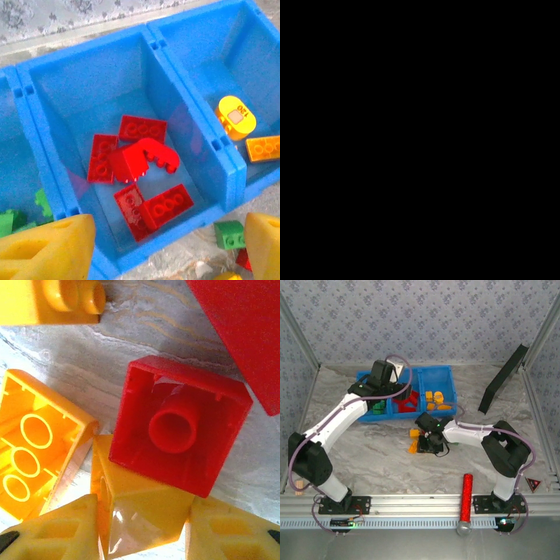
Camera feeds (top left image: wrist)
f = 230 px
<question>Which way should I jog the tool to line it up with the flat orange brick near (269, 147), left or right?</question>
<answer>Looks like right.</answer>
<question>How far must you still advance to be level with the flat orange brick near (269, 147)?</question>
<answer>0.225 meters along the approach axis.</answer>
